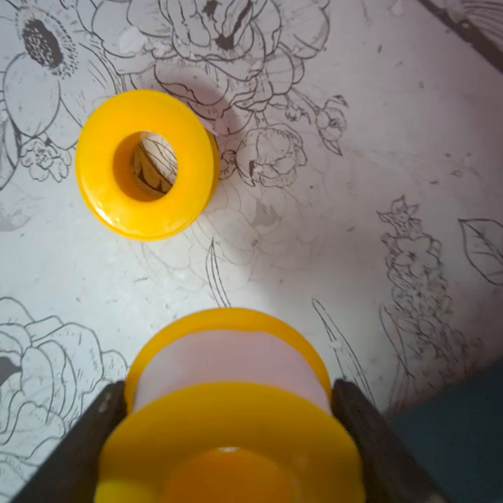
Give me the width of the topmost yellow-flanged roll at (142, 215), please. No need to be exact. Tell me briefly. Around 58mm, I'd say.
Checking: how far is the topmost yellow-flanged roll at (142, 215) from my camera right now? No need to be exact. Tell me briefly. Somewhere near 146mm.
